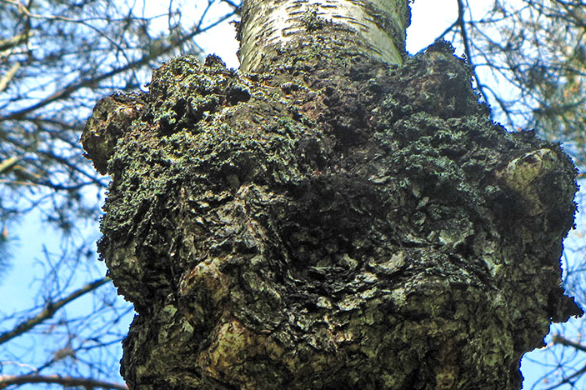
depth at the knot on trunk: 1.50 m
